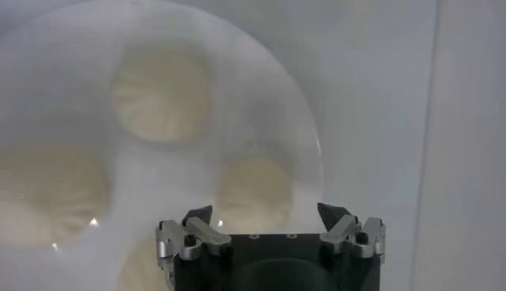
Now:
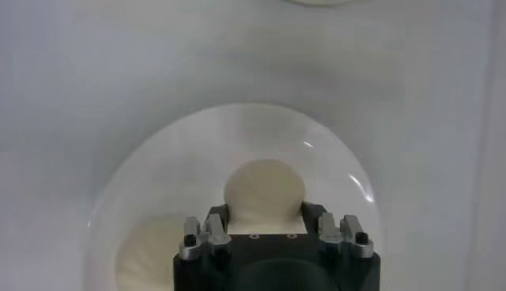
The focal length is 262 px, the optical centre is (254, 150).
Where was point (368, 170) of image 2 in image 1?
[310, 101]
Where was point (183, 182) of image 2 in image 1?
[75, 95]
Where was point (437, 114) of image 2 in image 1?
[385, 46]
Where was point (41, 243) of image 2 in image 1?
out of view
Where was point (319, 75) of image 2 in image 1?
out of view
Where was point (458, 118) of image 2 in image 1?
[407, 53]
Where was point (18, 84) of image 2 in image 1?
out of view
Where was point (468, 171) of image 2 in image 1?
[417, 111]
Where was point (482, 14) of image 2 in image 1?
out of view
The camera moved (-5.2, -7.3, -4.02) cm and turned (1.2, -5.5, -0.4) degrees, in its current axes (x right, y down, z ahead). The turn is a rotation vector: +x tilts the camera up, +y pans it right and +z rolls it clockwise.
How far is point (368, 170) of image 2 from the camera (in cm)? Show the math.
Same point in image 1: (310, 101)
Lens distortion: small
With the camera's turn undone = (310, 101) rotated by (-1.2, 5.5, 0.4) degrees = (337, 106)
Parallax in y = 106 − 170 = -64 px
Pixels from centre = 106 − 150 = -44 px
Depth = (focal length × move down − pixels from centre × move ahead) ÷ parallax = (262 × (-7.3) − (-44) × (-4.02)) ÷ (-64) = (-1912.6 − 176.88) ÷ (-64) = -2089.48 ÷ (-64) = 32.6 cm
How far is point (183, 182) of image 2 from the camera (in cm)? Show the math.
Same point in image 1: (75, 95)
Lens distortion: small
With the camera's turn undone = (75, 95) rotated by (-1.2, 5.5, 0.4) degrees = (111, 103)
Parallax in y = 103 − 182 = -79 px
Pixels from centre = 103 − 150 = -47 px
Depth = (focal length × move down − pixels from centre × move ahead) ÷ parallax = (262 × (-7.3) − (-47) × (-4.02)) ÷ (-79) = (-1912.6 − 188.94) ÷ (-79) = -2101.54 ÷ (-79) = 26.6 cm
